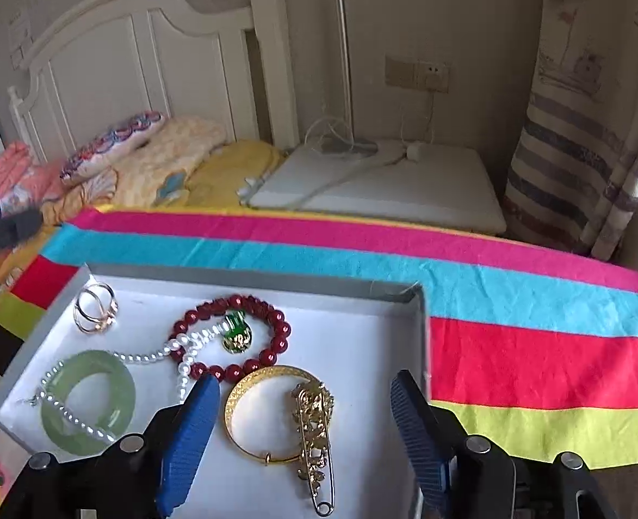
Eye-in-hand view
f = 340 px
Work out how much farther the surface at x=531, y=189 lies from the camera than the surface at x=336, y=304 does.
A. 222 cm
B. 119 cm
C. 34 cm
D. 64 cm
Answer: C
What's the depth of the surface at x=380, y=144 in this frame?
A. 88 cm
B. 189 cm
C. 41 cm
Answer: A
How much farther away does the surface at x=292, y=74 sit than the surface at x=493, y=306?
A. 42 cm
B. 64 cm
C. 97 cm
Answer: B
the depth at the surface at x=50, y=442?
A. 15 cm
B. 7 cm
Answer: A
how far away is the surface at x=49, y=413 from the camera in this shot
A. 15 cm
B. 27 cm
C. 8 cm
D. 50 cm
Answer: A
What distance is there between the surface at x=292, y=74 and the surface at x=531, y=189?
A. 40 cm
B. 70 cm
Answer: B
